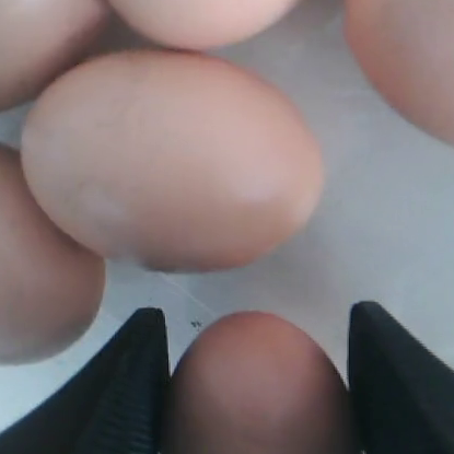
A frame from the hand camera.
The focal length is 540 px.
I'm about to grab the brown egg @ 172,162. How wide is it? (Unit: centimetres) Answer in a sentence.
From the image, the width of the brown egg @ 172,162 is estimated at 4 centimetres.
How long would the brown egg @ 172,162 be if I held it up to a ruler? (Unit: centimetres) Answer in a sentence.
The maximum extent of the brown egg @ 172,162 is roughly 6 centimetres.
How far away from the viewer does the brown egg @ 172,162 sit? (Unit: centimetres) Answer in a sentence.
Seen from the camera, the brown egg @ 172,162 lies at a depth of 9 centimetres.
